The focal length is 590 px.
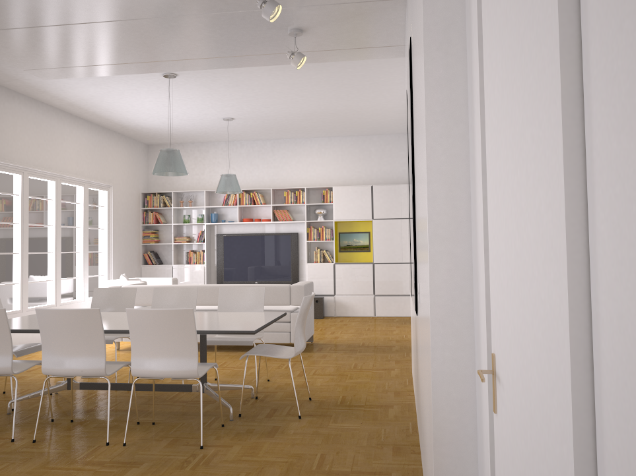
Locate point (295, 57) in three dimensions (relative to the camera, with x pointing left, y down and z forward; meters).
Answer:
(0.20, -1.65, 5.29)

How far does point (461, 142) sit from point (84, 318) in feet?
9.48

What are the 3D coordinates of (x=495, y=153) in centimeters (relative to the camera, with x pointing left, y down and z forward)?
(-46, -22, 151)

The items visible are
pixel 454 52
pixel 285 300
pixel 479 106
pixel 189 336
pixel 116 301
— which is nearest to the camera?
pixel 479 106

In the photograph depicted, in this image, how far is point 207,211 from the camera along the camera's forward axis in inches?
456

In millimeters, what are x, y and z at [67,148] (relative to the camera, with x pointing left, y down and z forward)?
(3921, -1398, 9067)

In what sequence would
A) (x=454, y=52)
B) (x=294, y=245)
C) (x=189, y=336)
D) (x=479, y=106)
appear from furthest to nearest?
(x=294, y=245)
(x=189, y=336)
(x=454, y=52)
(x=479, y=106)

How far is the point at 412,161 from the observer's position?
12.7ft

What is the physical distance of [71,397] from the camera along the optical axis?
14.7 feet

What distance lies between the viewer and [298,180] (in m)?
11.6

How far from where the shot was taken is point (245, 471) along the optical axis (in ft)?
11.5

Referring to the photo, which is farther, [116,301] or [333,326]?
[333,326]

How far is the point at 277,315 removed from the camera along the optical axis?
517 centimetres

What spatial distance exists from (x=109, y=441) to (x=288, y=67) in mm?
4693

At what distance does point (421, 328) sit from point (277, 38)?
3485mm

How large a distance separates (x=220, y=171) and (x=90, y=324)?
812 centimetres

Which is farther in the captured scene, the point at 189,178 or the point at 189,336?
the point at 189,178

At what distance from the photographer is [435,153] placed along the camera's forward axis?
225 cm

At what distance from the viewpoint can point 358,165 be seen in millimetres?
11469

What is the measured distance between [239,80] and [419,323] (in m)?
5.01

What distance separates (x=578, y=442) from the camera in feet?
2.84

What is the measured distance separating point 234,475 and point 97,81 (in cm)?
577
